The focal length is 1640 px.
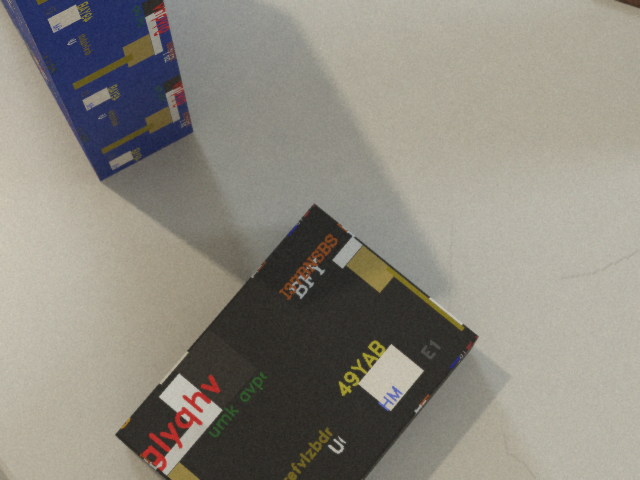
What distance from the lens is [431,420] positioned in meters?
0.501

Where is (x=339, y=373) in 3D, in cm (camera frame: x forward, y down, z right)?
(47.8, 3.9, 0.6)

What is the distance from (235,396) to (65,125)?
10.9cm

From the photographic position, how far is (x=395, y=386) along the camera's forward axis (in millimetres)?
477

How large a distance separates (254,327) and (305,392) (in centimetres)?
2.4

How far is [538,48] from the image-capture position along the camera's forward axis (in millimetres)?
529

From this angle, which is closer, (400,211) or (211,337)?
(211,337)

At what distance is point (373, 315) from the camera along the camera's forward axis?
0.482 m

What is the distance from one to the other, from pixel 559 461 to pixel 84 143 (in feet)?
0.563

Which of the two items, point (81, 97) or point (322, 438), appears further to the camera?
point (322, 438)

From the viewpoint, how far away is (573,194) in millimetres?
518

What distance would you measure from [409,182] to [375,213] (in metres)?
0.015

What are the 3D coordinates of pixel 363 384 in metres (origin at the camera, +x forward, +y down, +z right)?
(0.477, 0.042, 0.013)

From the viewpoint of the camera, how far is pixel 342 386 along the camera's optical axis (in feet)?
1.565

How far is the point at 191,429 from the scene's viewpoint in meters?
0.474

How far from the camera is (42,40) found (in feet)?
1.291

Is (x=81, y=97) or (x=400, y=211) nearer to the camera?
(x=81, y=97)

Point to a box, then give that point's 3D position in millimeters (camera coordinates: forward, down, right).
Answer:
[302,368], at (478, 37, -5)
